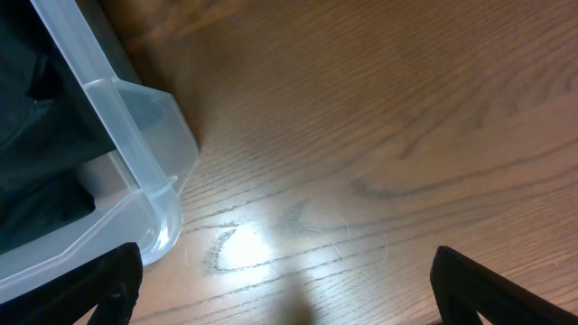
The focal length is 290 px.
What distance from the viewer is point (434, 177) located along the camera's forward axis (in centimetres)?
28.7

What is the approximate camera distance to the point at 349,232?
298mm

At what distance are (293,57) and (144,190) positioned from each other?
0.563ft

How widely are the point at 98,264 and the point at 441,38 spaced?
29.1 cm

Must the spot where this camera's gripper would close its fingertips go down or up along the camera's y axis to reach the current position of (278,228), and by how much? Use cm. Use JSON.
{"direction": "down", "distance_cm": 3.3}

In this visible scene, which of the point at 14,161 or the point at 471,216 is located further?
the point at 471,216

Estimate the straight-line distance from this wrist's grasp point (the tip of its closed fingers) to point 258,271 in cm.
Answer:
22.6

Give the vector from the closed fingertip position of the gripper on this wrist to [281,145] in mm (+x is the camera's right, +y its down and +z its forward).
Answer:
(-4, -49, 179)

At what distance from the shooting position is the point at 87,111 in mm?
199

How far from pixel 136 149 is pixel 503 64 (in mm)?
307

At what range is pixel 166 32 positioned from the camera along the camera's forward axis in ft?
0.807

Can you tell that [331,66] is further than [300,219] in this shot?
No

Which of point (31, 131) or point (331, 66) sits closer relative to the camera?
point (31, 131)

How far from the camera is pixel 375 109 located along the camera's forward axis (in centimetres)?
26.8

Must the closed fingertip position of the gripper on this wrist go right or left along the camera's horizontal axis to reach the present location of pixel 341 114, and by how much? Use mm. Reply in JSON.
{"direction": "right", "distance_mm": 51}

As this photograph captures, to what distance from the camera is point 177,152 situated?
266 millimetres

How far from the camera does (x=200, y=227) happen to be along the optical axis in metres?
0.290

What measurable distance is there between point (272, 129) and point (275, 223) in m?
0.094

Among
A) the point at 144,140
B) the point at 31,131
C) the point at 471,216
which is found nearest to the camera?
the point at 144,140

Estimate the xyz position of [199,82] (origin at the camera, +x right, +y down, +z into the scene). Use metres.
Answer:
(-0.076, -0.069, 0.257)

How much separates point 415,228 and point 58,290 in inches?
11.87

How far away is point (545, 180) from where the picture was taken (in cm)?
29.2

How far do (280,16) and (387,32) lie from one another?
0.308 ft

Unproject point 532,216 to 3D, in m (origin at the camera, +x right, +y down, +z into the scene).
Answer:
(0.256, 0.057, 0.302)

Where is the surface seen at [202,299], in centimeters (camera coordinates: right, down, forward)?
(-8.9, 14.7, 31.0)

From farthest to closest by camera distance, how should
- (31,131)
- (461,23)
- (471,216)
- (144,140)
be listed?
(471,216) > (461,23) > (31,131) > (144,140)

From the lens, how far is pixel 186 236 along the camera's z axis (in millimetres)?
292
